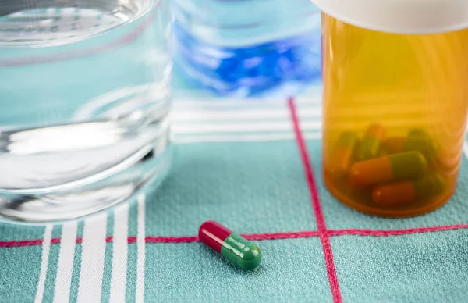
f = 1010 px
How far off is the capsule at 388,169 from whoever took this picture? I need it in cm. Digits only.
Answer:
25.5
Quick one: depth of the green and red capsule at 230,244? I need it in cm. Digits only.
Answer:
24.2
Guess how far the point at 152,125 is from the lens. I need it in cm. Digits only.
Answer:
27.0
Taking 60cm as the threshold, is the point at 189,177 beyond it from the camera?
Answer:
No.
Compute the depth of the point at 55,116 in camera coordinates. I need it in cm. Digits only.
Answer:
25.4
